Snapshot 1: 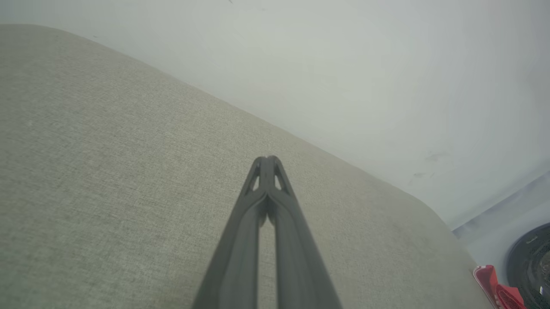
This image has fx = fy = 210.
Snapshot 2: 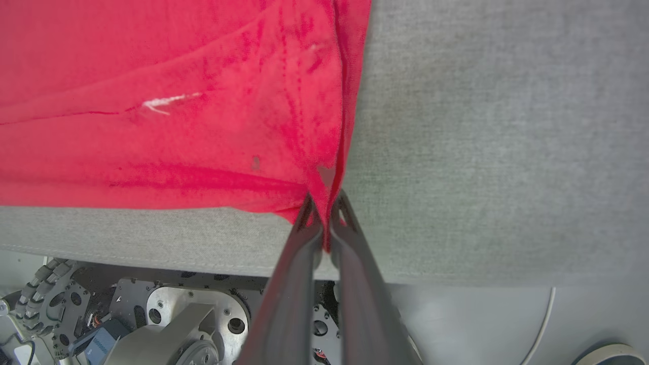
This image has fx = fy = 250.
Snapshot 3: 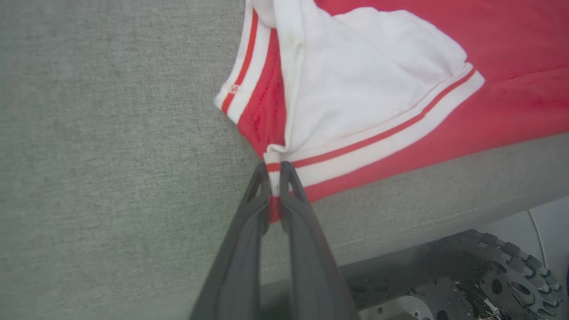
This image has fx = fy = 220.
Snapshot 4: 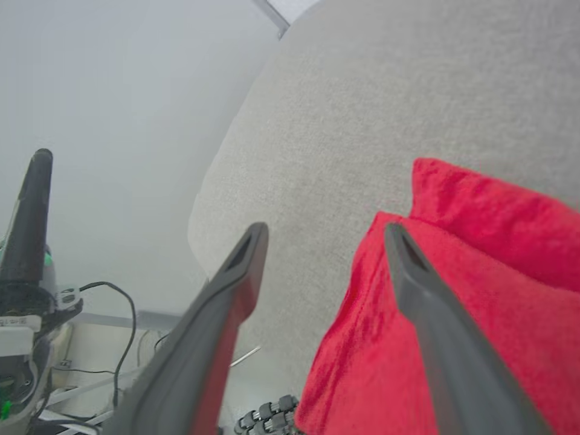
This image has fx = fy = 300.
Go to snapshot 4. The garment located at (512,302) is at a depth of 0.118 m.
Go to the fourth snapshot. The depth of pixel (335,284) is 0.238 m.
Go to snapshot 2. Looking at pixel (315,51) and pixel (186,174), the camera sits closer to pixel (315,51).
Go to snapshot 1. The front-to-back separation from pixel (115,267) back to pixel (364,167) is 0.621 m.
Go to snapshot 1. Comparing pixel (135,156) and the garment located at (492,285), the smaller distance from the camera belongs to pixel (135,156).
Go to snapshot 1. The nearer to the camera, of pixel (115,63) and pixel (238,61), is pixel (115,63).
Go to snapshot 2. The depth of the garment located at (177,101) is 0.112 m.
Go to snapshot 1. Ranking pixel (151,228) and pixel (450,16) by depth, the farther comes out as pixel (450,16).
